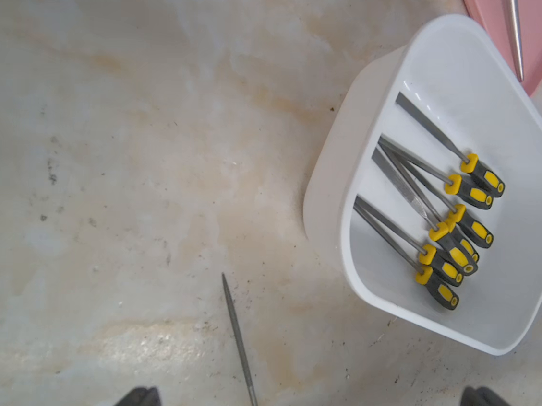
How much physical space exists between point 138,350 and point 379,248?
181mm

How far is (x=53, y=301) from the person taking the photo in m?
0.17

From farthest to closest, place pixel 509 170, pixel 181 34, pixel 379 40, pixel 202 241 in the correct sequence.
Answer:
pixel 509 170 → pixel 379 40 → pixel 202 241 → pixel 181 34

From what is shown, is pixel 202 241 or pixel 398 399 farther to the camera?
pixel 398 399

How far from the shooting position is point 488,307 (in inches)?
11.38

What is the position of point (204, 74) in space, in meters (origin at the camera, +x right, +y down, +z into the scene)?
(-0.035, -0.066, 0.183)

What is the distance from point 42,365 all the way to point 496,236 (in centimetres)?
36.8

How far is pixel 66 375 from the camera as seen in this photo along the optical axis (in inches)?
6.93

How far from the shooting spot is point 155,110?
0.17 m

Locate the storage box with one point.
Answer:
(332,168)

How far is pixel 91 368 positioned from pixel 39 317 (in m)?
0.04

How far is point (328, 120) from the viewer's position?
21.9 cm

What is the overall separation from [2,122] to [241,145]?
0.11 m

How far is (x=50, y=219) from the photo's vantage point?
0.16 m

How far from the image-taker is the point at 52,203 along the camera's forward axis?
163 mm

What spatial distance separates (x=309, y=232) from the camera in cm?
20.1

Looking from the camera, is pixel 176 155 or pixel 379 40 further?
pixel 379 40

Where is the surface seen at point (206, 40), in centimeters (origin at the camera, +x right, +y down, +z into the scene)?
(-3.4, -8.3, 18.0)
